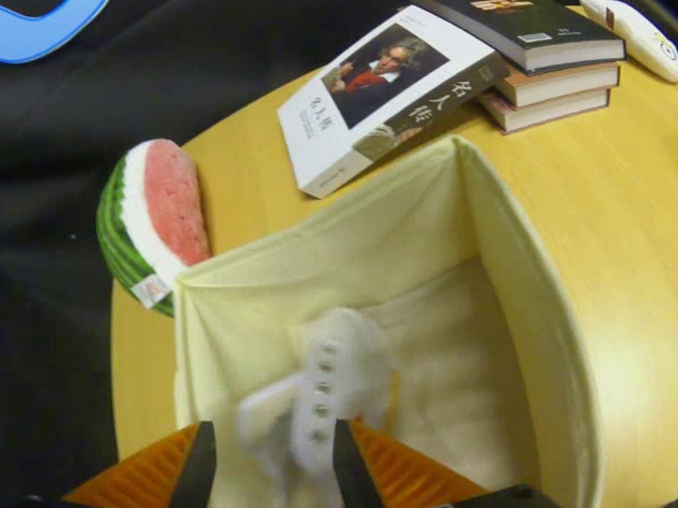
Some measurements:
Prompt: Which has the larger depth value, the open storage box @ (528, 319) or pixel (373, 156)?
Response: Pixel (373, 156)

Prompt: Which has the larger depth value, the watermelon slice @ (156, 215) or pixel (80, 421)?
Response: Pixel (80, 421)

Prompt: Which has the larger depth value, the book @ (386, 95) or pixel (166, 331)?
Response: Pixel (166, 331)

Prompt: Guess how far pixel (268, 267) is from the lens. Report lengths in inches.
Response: 8.1 in

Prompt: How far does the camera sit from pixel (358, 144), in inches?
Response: 13.6 in

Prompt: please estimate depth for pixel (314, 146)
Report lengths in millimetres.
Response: 389 mm

